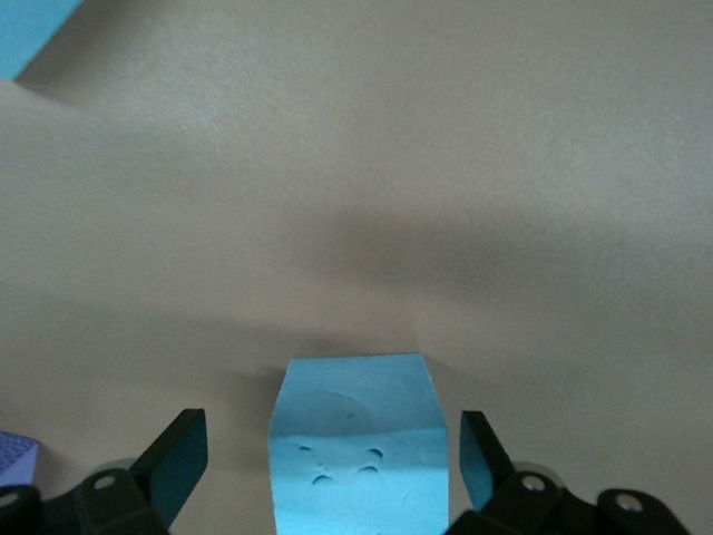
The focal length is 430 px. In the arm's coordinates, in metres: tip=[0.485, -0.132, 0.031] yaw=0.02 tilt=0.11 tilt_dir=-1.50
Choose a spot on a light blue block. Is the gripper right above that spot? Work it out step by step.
Light blue block: pixel (30, 22)
Going straight down, the gripper lands at: (332, 435)
Error right in the image ≈ -0.105 m
Error up in the image ≈ 0.153 m
Image right, in the arm's axes = (cos(yaw), sin(yaw)) = (cos(0.02), sin(0.02)) = (1.000, 0.020)
Image up, in the arm's axes = (-sin(yaw), cos(yaw)) = (-0.020, 1.000)
Move = error right · image right + error up · image up = -0.105 · (1.000, 0.020) + 0.153 · (-0.020, 1.000) = (-0.108, 0.151) m
Target = tip + move = (0.485, -0.132) + (-0.108, 0.151) = (0.377, 0.019) m
Distance to move = √((-0.108)² + 0.151²) = 0.186 m
Lined up (within 0.02 m)? 0.186 ≥ 0.02, so no
